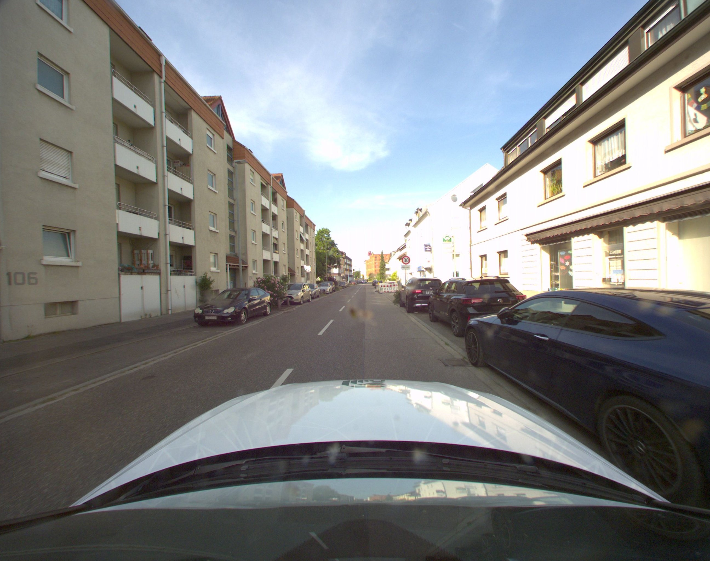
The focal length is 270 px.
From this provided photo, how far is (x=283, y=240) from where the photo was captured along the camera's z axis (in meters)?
33.9

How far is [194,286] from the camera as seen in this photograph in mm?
16018

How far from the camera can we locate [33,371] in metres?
5.16

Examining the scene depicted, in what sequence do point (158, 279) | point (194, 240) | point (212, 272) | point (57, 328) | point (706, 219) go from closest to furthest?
point (706, 219) < point (57, 328) < point (158, 279) < point (194, 240) < point (212, 272)

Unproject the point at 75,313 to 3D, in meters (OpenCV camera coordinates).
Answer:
(-10.22, 1.22, 9.55)

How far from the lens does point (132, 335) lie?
28.3 ft

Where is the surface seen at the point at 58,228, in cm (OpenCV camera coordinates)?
(-1024, -170, 902)

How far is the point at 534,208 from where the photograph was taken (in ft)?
40.3

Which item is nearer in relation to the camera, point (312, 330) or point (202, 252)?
point (312, 330)

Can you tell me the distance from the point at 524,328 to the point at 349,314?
9.17 m

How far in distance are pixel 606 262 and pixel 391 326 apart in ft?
25.5

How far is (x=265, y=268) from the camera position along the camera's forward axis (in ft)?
95.6

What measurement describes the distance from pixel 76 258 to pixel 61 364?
20.1ft

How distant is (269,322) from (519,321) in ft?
30.2

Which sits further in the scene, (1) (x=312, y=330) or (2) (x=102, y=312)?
(2) (x=102, y=312)

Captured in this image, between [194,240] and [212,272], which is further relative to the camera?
[212,272]

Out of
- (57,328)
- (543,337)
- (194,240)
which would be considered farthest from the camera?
(194,240)

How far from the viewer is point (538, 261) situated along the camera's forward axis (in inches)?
478

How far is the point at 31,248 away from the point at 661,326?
14.0 metres

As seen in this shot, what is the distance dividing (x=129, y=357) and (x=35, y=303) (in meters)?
5.52

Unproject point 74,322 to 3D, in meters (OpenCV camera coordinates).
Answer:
(-10.08, 1.51, 9.39)

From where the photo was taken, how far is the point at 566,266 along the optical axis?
36.3 ft

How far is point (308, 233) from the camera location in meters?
48.9
